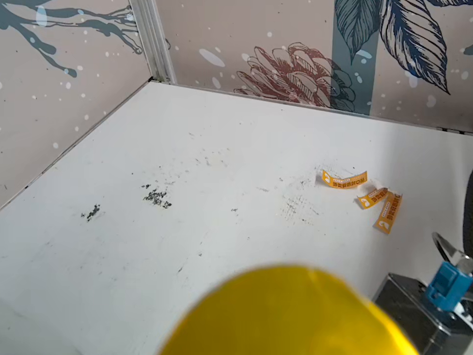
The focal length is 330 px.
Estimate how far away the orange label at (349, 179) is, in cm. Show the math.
Real span ~ 6.7 cm
Opposite edges: (322, 179), (366, 180)
Apparent span = sqrt((366 - 322)**2 + (180 - 179)**2) = 44 px
Distance from the camera = focal length * real span / apparent span = 330 * 6.7 / 44 = 50.2 cm
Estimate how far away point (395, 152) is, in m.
0.563
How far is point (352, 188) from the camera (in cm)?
50.8
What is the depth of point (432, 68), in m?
0.605
